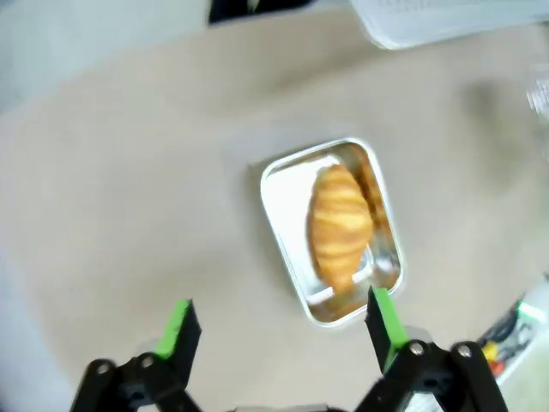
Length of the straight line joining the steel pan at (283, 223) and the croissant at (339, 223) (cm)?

6.4 cm

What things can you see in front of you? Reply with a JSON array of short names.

["croissant", "metal tray", "pale tabletop", "white translucent container", "colourful printed package", "black and green gripper fingers"]

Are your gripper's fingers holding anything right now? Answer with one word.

No

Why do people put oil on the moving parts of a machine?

Oil reduces friction between the parts, so they move smoothly and wear out more slowly.

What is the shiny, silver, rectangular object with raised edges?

It is a small metal tray.

